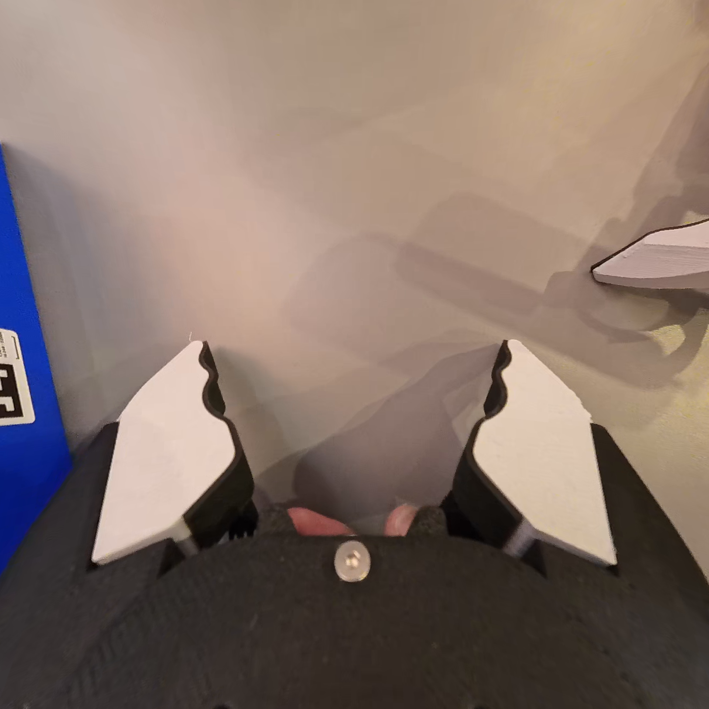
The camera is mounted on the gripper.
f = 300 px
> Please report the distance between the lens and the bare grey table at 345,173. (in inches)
Somewhere near 5.8 in.
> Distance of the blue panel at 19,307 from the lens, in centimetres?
The depth is 13.3 cm.
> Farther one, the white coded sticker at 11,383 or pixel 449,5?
My answer is pixel 449,5.
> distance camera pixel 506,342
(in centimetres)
Depth: 11.4 cm.
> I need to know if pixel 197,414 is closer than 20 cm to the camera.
Yes.
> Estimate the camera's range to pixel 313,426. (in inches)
Approximately 5.3 in.
